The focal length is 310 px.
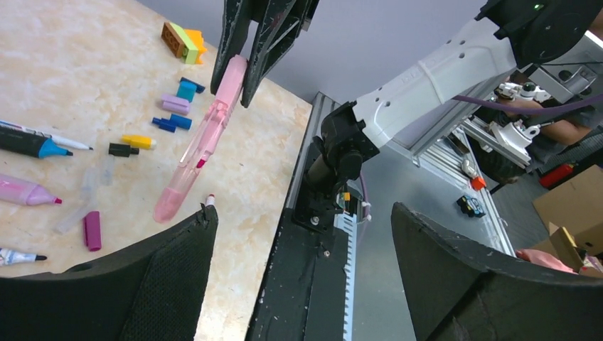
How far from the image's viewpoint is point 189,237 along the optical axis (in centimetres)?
11.0

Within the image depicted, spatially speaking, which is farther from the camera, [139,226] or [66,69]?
[66,69]

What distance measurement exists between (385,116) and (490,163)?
118.3 centimetres

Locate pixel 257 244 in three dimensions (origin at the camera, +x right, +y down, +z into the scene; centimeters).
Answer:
(-6.6, 9.8, 40.9)

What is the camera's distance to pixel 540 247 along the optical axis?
2.686m

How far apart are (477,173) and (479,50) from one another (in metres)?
0.716

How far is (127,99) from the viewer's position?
1.473ft

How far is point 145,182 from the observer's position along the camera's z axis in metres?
0.381

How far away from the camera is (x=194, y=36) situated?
1.936 ft

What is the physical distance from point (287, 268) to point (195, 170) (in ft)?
0.833

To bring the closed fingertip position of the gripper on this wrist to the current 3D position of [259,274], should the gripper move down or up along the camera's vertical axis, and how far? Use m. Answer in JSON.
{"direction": "down", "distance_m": 0.110}

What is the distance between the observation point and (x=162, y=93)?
0.495 m

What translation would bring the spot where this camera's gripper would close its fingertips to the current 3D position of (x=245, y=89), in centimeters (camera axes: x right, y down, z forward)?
(-4.1, -7.4, 5.9)

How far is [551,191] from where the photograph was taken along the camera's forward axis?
360.2 cm

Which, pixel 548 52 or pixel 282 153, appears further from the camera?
pixel 282 153

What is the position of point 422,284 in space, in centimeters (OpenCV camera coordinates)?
(4.1, 4.0, 10.8)

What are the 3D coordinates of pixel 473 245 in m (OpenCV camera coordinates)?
(0.050, 0.023, 0.092)

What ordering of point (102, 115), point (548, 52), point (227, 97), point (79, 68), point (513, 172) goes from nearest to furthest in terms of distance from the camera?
1. point (227, 97)
2. point (548, 52)
3. point (102, 115)
4. point (79, 68)
5. point (513, 172)

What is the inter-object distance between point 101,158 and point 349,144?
315 mm

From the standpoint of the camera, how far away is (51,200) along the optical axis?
0.307m

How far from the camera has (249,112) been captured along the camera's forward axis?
0.579 metres

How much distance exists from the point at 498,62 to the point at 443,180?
0.498 meters

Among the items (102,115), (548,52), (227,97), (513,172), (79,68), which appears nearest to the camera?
(227,97)

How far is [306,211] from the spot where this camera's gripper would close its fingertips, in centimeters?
33.1

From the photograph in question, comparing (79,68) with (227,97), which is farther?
(79,68)

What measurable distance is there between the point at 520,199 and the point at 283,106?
395.0 centimetres

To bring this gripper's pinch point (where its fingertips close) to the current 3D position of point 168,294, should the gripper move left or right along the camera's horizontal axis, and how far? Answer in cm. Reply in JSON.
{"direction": "left", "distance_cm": 4.2}
